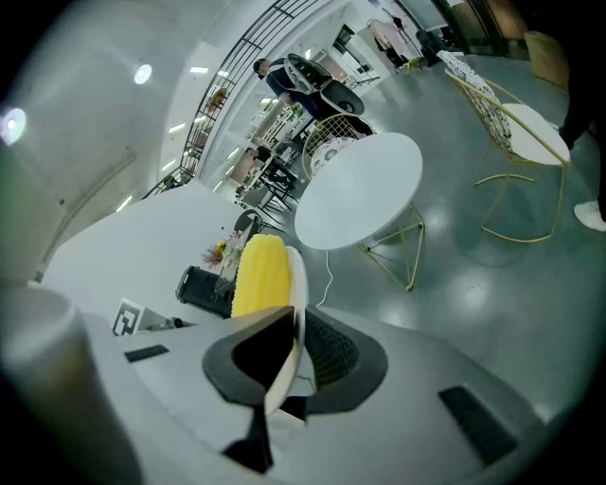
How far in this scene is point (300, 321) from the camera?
10.3 cm

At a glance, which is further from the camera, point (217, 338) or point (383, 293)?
point (383, 293)

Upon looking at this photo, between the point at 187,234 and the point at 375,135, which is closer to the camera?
the point at 375,135

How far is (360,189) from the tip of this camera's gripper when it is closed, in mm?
407

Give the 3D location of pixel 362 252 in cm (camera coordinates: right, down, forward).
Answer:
(45.3, 9.7, 104.4)

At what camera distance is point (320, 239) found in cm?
42.9

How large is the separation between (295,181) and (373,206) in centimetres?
296.6

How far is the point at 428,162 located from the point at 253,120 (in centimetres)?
506.1

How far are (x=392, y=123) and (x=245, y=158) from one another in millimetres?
4561

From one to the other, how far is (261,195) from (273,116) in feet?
12.11

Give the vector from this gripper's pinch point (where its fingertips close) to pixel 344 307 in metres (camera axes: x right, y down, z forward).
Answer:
(0.299, 0.424, 0.829)

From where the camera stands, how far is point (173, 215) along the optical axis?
2.28m

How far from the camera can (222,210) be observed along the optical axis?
3.06m

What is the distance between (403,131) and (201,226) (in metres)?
3.65

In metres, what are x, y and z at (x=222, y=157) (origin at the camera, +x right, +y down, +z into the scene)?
(-2.997, -3.085, 4.564)

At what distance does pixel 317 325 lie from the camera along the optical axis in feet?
0.28

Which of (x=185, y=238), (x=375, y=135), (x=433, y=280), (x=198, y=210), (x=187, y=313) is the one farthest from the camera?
(x=198, y=210)

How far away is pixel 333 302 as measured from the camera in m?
1.02

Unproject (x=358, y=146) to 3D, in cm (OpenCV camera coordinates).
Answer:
(23.4, -39.2, 51.9)

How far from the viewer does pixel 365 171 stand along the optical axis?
423mm

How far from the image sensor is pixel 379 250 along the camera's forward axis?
932 millimetres

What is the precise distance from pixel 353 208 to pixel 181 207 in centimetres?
343.1

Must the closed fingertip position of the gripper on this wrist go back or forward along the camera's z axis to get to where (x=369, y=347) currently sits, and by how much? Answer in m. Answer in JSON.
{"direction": "back", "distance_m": 0.051}

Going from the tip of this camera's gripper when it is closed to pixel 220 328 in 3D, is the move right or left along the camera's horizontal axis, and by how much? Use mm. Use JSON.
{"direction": "left", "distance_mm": 37}

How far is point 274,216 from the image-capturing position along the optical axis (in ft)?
9.57

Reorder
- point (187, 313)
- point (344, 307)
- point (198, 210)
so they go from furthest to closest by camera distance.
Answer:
1. point (198, 210)
2. point (187, 313)
3. point (344, 307)

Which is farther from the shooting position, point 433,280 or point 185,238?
point 185,238
